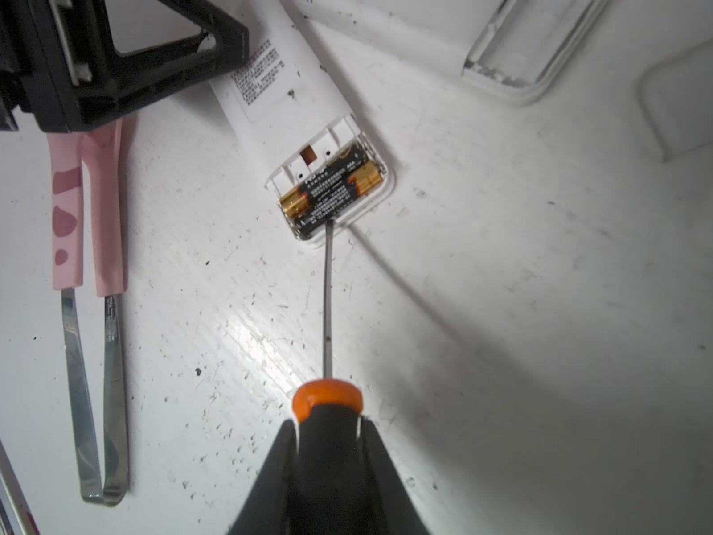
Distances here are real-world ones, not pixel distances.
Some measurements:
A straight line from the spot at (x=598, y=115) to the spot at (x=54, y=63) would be 0.194 m long.
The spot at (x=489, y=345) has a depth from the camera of 0.123 m.
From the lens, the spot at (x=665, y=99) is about 0.112 m away.
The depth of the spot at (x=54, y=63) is 0.091 m.
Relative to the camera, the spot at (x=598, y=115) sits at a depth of 0.119 m.
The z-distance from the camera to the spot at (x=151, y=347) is 0.164 m.
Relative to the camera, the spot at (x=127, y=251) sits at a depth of 0.175 m.
